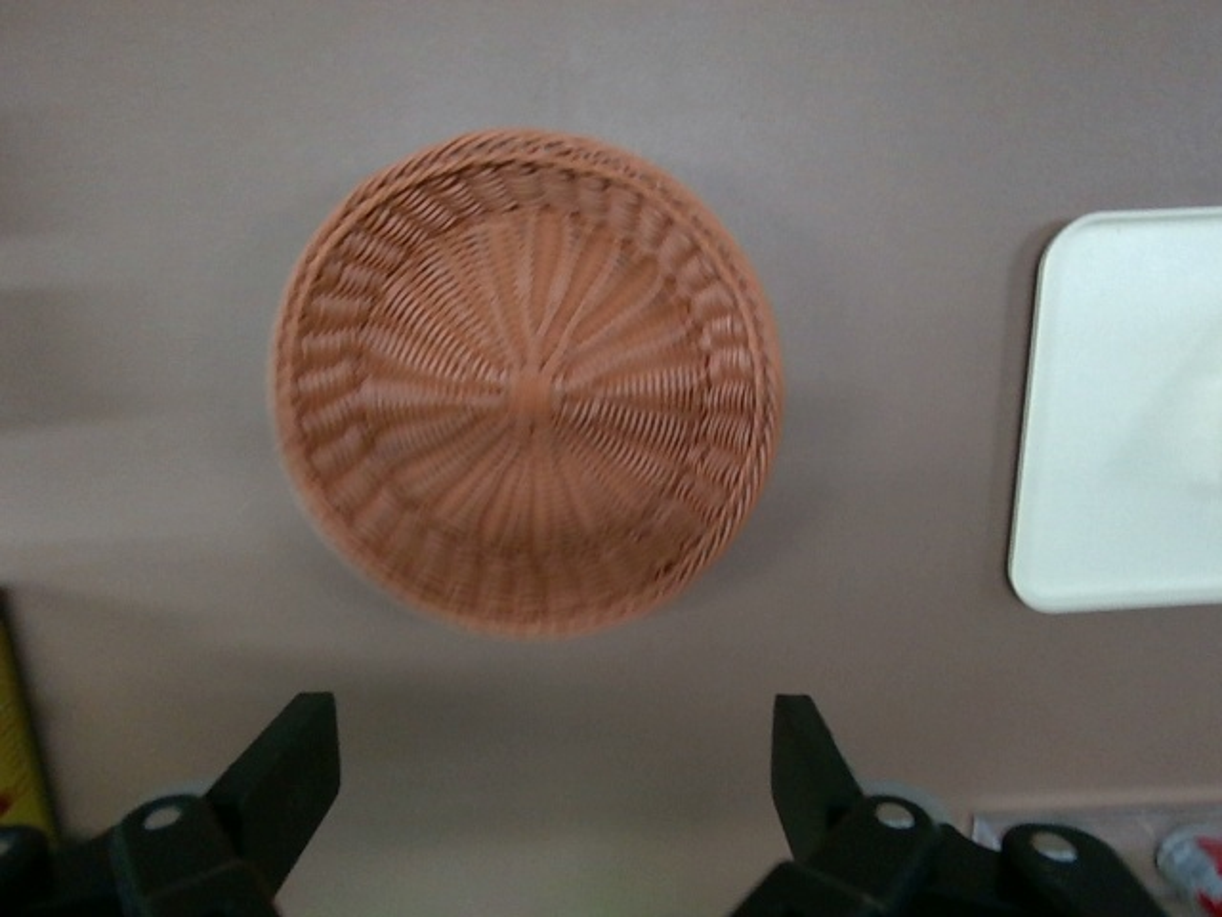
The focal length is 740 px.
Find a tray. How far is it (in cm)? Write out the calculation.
Location: (1117, 411)
Edge pixels: (1114, 213), (1114, 610)
Span in pixels = 610 - 213 = 397 px
Actual span ≈ 27.3 cm
Depth = focal length * actual span / span in pixels = 740 * 27.3 / 397 = 50.9 cm
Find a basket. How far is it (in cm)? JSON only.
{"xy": [526, 383], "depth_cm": 46.3}
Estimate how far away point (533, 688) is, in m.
0.535
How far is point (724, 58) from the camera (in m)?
0.429
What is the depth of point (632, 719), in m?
0.544
